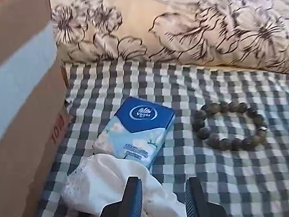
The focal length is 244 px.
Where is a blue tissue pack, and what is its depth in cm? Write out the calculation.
Location: (138, 131)
Edge pixels: (107, 123), (165, 139)
Size in the image = √((165 − 107)² + (139 − 123)²) = 60 px
Actual size ≈ 5.5 cm
Distance from the camera = focal length × actual size / size in the image = 244 × 5.5 / 60 = 22.4 cm
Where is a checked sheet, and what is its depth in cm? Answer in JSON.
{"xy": [250, 176], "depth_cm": 21.0}
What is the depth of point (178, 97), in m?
0.278
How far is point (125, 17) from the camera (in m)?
0.296
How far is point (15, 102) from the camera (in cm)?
12.4
